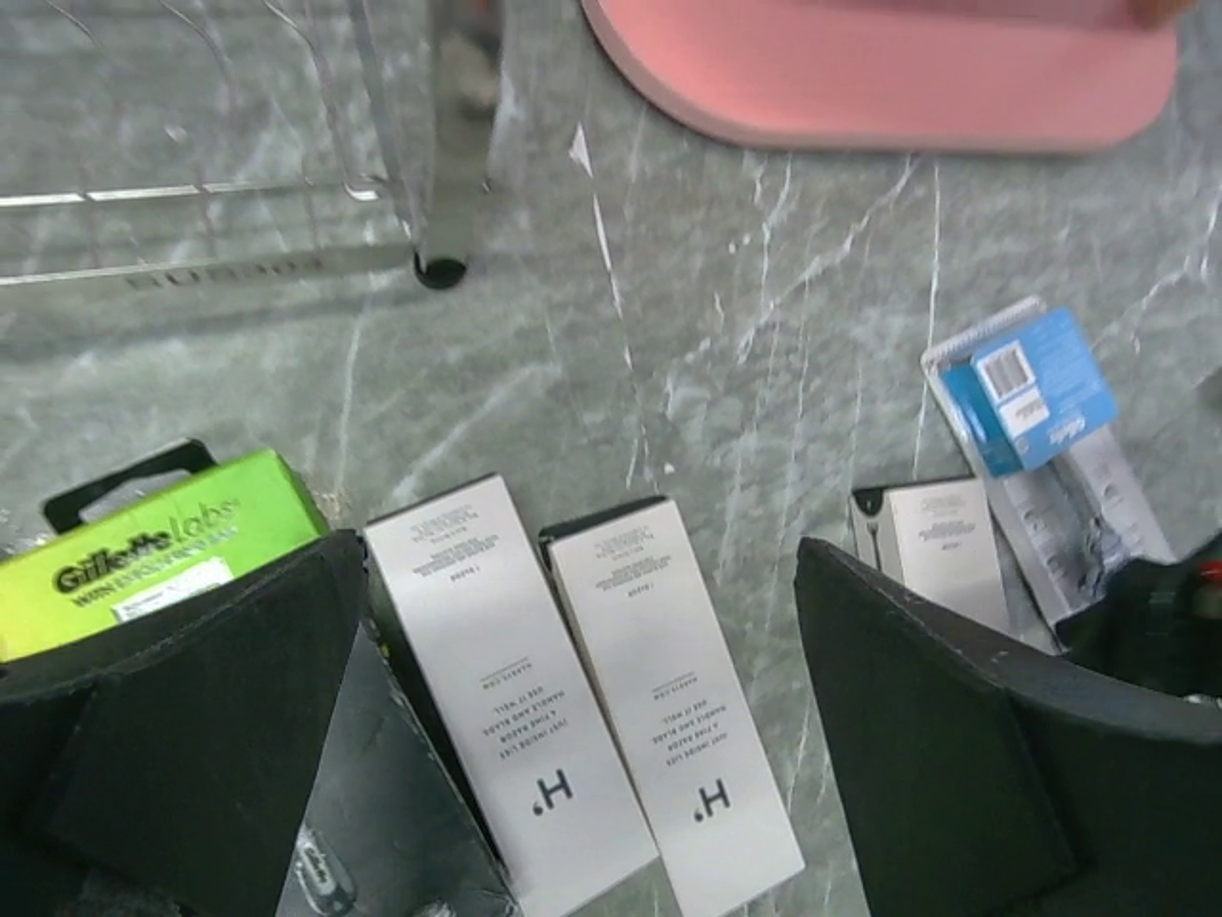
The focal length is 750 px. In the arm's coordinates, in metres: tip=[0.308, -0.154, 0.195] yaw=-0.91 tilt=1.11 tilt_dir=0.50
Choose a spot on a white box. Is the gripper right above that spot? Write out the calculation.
White box: pixel (482, 621)
Where the gripper would land: (473, 582)
Error right in the image ≈ 0.004 m
Error up in the image ≈ -0.014 m
Image right, in the arm's axes = (cos(yaw), sin(yaw)) = (cos(-0.91), sin(-0.91)) = (0.614, -0.790)
Image up, in the arm's axes = (-sin(yaw), cos(yaw)) = (0.790, 0.614)
Move = error right × image right + error up × image up = 0.004 × (0.614, -0.790) + (-0.014) × (0.790, 0.614) = (-0.009, -0.012) m
New position = tip + move = (0.308, -0.154) + (-0.009, -0.012) = (0.299, -0.166) m
Length of the move = √((-0.009)² + (-0.012)²) = 0.015 m
Lined up (within 0.02 m)? 0.015 < 0.02, so yes
